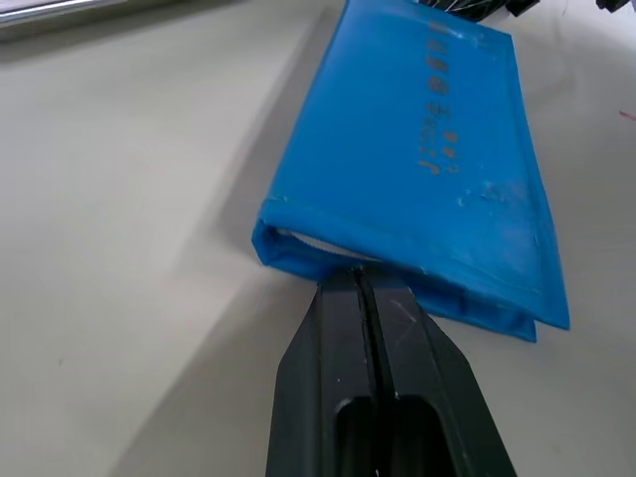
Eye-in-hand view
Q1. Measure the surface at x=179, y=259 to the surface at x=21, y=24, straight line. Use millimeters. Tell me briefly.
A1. The distance of the surface at x=179, y=259 from the surface at x=21, y=24 is about 104 mm.

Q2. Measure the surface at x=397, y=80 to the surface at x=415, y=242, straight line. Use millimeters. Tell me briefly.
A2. The distance of the surface at x=397, y=80 from the surface at x=415, y=242 is about 69 mm.

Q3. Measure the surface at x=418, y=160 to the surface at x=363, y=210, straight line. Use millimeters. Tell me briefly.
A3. The distance of the surface at x=418, y=160 from the surface at x=363, y=210 is about 29 mm.

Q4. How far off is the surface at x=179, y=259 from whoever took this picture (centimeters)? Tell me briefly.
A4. The distance between the lens and the surface at x=179, y=259 is 9.9 cm.

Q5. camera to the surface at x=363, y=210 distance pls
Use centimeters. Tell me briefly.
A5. The camera is separated from the surface at x=363, y=210 by 9.2 cm.

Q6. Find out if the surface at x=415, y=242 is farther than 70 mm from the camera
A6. yes

